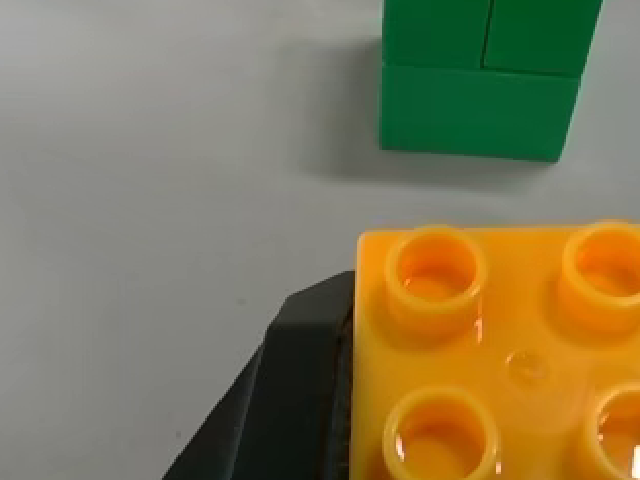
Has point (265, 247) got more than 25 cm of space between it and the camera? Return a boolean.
False
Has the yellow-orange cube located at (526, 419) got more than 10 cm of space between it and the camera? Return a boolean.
False
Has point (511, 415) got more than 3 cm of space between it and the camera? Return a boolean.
True
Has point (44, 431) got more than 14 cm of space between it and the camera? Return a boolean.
False
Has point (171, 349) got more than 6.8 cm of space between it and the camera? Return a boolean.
True
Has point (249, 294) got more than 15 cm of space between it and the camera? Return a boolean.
False
